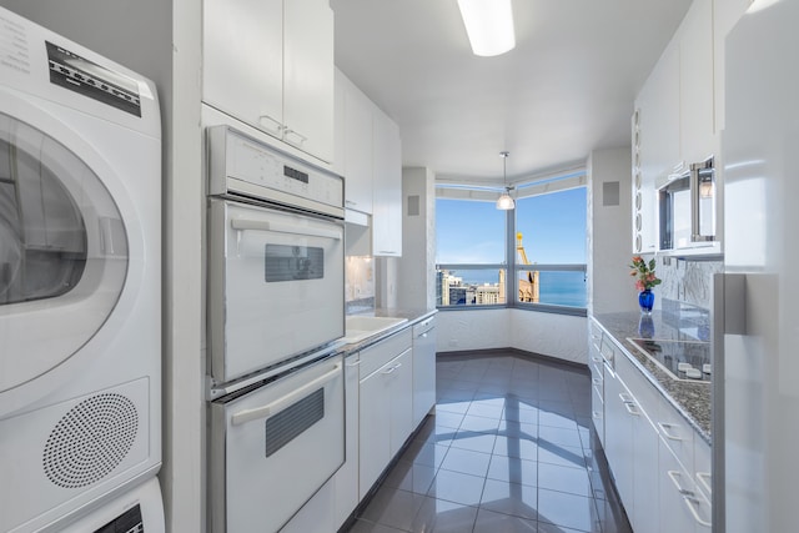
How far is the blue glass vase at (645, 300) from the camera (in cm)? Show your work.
Opposite edges: (646, 289), (646, 313)
Physical size ≈ 19.5 cm
Apparent size = 313 − 289 = 24 px
Focal length ≈ 380 px
Distance from the camera = focal length × physical size ÷ apparent size = 380 × 19.5 ÷ 24 = 308.8 cm
